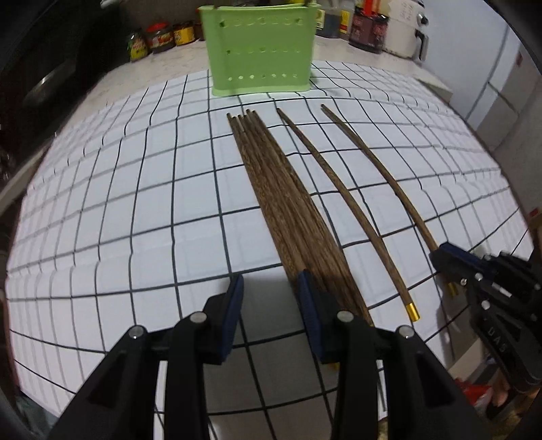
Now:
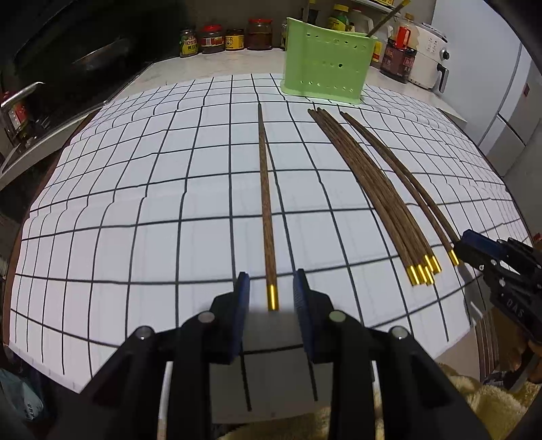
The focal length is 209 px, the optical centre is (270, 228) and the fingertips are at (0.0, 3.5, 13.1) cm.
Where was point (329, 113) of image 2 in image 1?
[258, 116]
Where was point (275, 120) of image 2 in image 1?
[189, 143]
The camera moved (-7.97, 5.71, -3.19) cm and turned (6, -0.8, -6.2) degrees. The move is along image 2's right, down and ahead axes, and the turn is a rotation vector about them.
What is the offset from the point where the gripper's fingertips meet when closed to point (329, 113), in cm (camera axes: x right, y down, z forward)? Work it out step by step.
In image 1: (258, 116)
Lens distortion: too large to triangulate
Estimated depth ≈ 25.0 cm
Right of the camera ≈ 8.1 cm
Down from the camera ≈ -15.9 cm
From the fingertips = (right, down, depth) − fingertips = (8.1, -15.9, 25.0) − (0.0, 3.5, 13.1) = (8.1, -19.4, 11.9) cm
If I closed now, would that point be between the fingertips? no
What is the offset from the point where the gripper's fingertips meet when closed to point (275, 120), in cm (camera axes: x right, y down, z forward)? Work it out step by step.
In image 1: (189, 143)
Lens distortion: too large to triangulate
Estimated depth ≈ 23.6 cm
Right of the camera ≈ 0.6 cm
Down from the camera ≈ -13.4 cm
From the fingertips = (right, down, depth) − fingertips = (0.6, -13.4, 23.6) − (0.0, 3.5, 13.1) = (0.6, -16.9, 10.5) cm
If I closed now, would that point be between the fingertips? no
